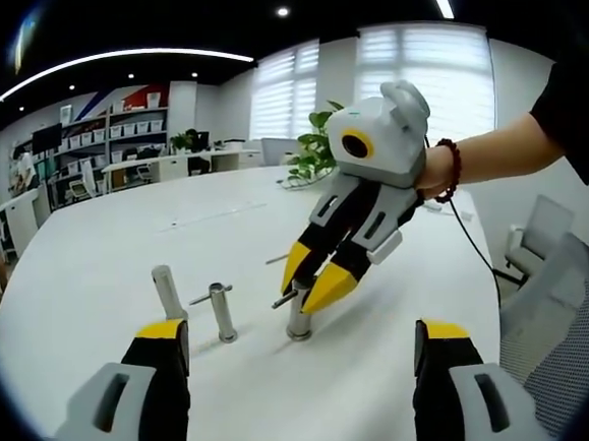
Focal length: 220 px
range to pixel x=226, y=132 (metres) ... 5.2
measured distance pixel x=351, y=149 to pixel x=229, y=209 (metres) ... 0.4
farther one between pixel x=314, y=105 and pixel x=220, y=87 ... pixel x=220, y=87
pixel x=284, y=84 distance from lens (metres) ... 3.5
